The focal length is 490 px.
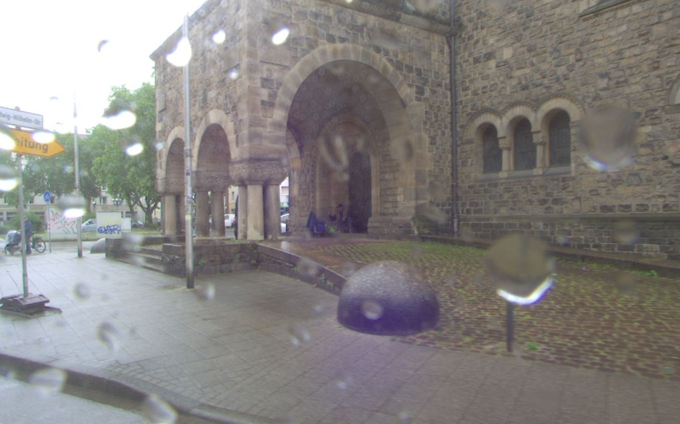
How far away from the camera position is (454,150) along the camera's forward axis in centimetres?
1536

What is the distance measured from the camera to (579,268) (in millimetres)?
9980

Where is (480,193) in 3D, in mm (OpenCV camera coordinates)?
(4102, -507, 14766)

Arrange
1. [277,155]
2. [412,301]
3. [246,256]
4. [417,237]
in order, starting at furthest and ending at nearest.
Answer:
1. [417,237]
2. [277,155]
3. [246,256]
4. [412,301]

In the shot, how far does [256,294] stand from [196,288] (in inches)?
50.0

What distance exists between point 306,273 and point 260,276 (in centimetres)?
132

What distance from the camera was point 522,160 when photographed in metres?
14.2

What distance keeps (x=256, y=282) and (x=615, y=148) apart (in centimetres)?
881

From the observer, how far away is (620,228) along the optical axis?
11723mm

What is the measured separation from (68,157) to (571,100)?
1148 centimetres

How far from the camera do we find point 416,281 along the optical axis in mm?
5921

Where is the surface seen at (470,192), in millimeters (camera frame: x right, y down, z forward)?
(3892, -555, 15026)

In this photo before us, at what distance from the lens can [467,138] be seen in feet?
49.7

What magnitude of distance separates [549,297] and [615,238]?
5.59 meters

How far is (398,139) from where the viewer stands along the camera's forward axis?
14971 mm

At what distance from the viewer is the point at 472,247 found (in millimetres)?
12819

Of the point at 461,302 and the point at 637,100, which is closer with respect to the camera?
the point at 461,302

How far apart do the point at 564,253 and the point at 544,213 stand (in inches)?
116

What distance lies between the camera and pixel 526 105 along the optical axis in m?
13.7

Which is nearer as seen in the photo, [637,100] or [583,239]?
[637,100]

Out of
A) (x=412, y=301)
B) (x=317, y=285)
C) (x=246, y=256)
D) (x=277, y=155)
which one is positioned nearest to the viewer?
(x=412, y=301)

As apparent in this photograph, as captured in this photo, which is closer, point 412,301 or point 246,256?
point 412,301

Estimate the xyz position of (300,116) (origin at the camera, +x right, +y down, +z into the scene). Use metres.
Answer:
(-1.51, -3.43, 18.28)
